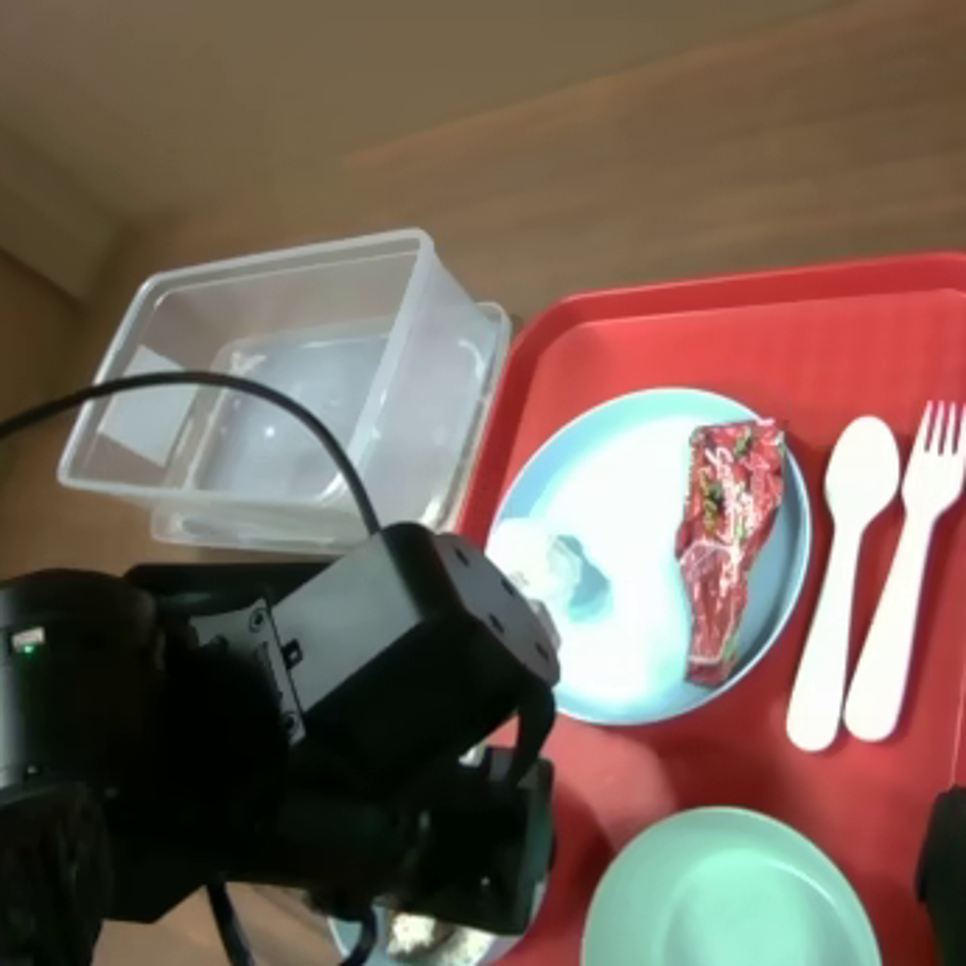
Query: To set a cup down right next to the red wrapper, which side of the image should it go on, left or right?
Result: right
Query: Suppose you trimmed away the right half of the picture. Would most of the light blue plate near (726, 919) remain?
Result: no
